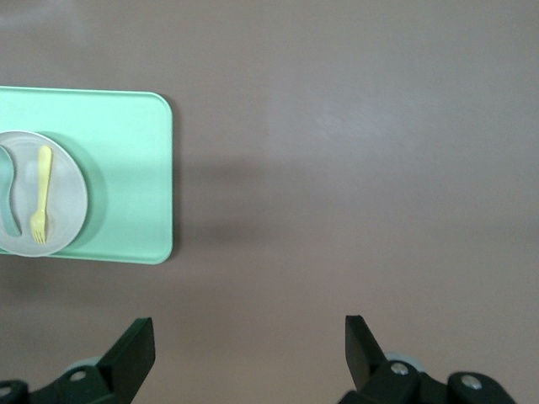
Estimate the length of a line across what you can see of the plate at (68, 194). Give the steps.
True size ≈ 19.2 cm
Edge pixels: (43, 135), (43, 255)
Size in pixels = 255 − 135 = 120 px
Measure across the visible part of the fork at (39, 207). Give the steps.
True size ≈ 15.8 cm
Edge pixels: (37, 242), (44, 146)
Size in pixels = √((44 − 37)² + (242 − 146)²) = 96 px
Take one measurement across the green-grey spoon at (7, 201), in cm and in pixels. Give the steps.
True size ≈ 14.4 cm
Edge pixels: (2, 147), (11, 236)
Size in pixels = √((11 − 2)² + (236 − 147)²) = 89 px
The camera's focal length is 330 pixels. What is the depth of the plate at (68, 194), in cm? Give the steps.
Depth = focal length × true size ÷ size in pixels = 330 × 19.2 ÷ 120 = 52.8 cm
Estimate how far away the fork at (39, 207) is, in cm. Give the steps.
Depth = focal length × true size ÷ size in pixels = 330 × 15.8 ÷ 96 = 54.3 cm
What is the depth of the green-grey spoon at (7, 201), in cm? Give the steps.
Depth = focal length × true size ÷ size in pixels = 330 × 14.4 ÷ 89 = 53.4 cm
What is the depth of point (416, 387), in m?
0.096
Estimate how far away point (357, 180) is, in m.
0.488
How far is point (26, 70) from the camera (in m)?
0.490
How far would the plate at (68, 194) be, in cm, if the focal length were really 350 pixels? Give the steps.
Depth = focal length × true size ÷ size in pixels = 350 × 19.2 ÷ 120 = 56.0 cm
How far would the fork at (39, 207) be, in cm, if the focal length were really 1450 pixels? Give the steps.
Depth = focal length × true size ÷ size in pixels = 1450 × 15.8 ÷ 96 = 238.6 cm
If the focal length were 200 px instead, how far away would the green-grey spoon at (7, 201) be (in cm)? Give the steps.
Depth = focal length × true size ÷ size in pixels = 200 × 14.4 ÷ 89 = 32.4 cm
